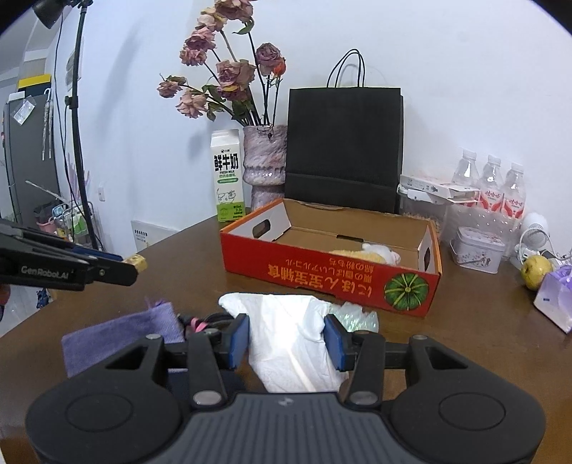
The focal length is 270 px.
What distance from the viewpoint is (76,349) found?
189 mm

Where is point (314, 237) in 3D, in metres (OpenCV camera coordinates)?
(0.059, -0.042, 0.564)

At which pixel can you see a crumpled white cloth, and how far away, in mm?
(289, 342), 121 mm

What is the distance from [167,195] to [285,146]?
0.64 m

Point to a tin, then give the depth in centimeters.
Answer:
[477,246], 41.3 centimeters

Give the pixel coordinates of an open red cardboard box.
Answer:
[321, 276]

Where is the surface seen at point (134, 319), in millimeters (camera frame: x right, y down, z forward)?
(-145, 60, 219)

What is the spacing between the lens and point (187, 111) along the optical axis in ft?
1.66

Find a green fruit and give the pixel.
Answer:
[536,271]

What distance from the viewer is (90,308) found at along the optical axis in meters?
0.33

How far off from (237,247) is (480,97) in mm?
603

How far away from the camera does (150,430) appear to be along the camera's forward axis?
0.04 metres

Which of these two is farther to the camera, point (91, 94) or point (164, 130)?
point (91, 94)

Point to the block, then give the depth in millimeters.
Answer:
(138, 262), 205 millimeters

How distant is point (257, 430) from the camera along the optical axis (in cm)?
4.5

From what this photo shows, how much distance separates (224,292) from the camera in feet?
1.26

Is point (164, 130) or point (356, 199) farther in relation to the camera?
point (164, 130)

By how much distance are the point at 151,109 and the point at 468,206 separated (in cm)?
113.4

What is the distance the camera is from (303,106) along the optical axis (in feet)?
1.66

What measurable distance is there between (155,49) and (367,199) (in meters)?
1.03

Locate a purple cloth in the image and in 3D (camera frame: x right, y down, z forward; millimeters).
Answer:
[121, 336], at (-157, 75, 210)

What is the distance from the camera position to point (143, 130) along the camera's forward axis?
92.8 centimetres

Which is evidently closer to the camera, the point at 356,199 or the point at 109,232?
the point at 356,199
